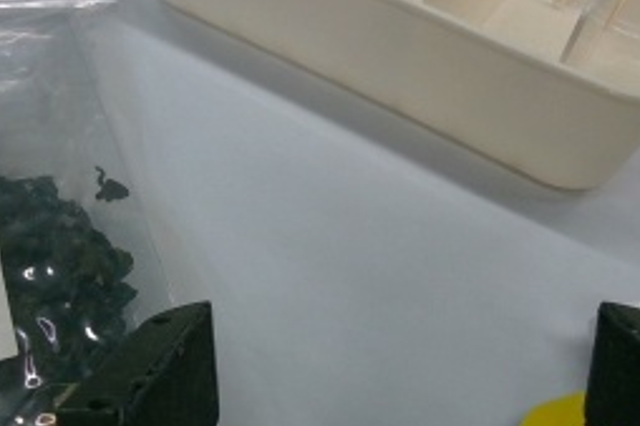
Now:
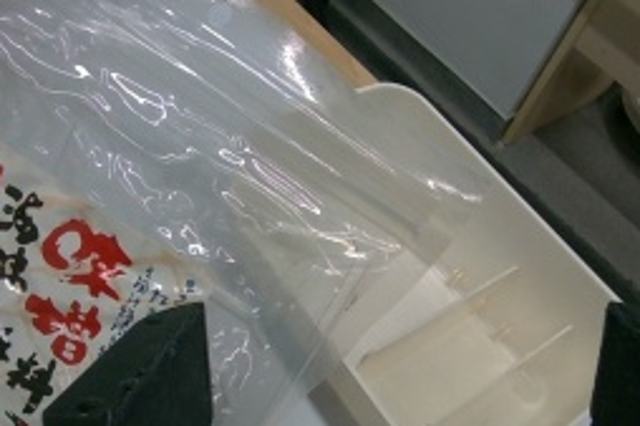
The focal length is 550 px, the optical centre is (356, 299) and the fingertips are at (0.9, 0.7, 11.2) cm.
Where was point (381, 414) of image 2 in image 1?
[498, 43]
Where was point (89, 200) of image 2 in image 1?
out of view
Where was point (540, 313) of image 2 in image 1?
out of view
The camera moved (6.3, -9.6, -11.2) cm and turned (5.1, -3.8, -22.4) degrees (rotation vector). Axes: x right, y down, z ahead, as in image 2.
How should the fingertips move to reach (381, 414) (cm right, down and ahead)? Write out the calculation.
Match in image 1: (498, 43)
Lens distortion: small
Corrected for the turn = (498, 43) rotated by (-5.1, 3.8, 22.4) degrees = (609, 172)
Disparity in y = 172 - 414 = -242 px
Pixels from centre = 172 - 299 = -127 px
Depth = (focal length * move down - pixels from centre * move ahead) / disparity = (550 * (-9.6) - (-127) * (-11.2)) / (-242) = (-5280 - 1422.4) / (-242) = -6702.4 / (-242) = 27.7 cm
Right of the camera = (x - centre x) * depth / focal length = (381 - 356) * 27.7 / 550 = 1.3 cm
Down from the camera = (y - centre y) * depth / focal length = (414 - 299) * 27.7 / 550 = 5.8 cm
Offset = (right, down, depth) - fingertips = (1.3, 5.8, 27.7) - (0.9, 0.7, 11.2) = (0.4, 5.1, 16.5) cm
Is that point where the fingertips would close? no
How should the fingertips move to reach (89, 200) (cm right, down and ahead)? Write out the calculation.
Match in image 1: out of view, so can't triangulate
Depth by eye: about 19.1 cm
Right of the camera = (x - centre x) * depth / focal length = (89 - 356) * 19.1 / 550 = -9.3 cm
Down from the camera = (y - centre y) * depth / focal length = (200 - 299) * 19.1 / 550 = -3.4 cm
Offset = (right, down, depth) - fingertips = (-9.3, -3.4, 19.1) - (0.9, 0.7, 11.2) = (-10.2, -4.1, 7.9) cm
Is that point where the fingertips would close? no
